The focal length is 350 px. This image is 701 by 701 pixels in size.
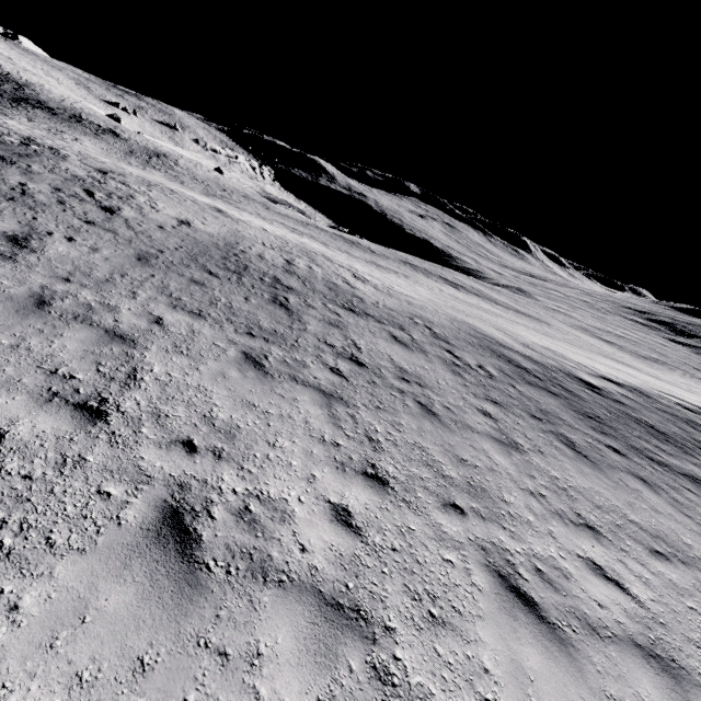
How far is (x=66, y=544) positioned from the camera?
3170mm

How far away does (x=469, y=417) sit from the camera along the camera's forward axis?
337 inches

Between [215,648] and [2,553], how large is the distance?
1962 millimetres

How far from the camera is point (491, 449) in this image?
7551 mm

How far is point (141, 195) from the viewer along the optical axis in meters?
17.4

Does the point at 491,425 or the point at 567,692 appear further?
the point at 491,425

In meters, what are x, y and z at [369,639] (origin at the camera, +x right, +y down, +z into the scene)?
(0.18, 2.73, 3.32)

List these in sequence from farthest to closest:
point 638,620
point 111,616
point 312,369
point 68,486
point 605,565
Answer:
point 312,369
point 605,565
point 638,620
point 68,486
point 111,616

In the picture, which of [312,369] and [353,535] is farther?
[312,369]

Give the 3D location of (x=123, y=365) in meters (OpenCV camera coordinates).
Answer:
(-3.76, 0.24, 5.80)

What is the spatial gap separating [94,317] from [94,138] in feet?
214

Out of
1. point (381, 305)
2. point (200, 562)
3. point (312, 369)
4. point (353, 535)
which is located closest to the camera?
point (200, 562)

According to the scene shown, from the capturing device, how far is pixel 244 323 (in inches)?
352

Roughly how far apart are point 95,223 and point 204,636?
12.9 m

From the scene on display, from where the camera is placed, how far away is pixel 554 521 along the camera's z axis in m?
6.07

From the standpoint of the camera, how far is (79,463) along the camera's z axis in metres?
3.95

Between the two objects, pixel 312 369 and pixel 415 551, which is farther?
pixel 312 369

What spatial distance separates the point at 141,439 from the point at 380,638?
11.9 feet

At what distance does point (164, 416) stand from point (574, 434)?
405 inches

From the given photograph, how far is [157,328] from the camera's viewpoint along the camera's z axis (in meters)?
7.26

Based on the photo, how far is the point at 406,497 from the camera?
5.34 meters

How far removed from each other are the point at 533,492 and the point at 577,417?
5.83 m

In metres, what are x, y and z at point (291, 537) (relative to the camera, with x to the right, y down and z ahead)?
(-0.67, 2.15, 4.03)
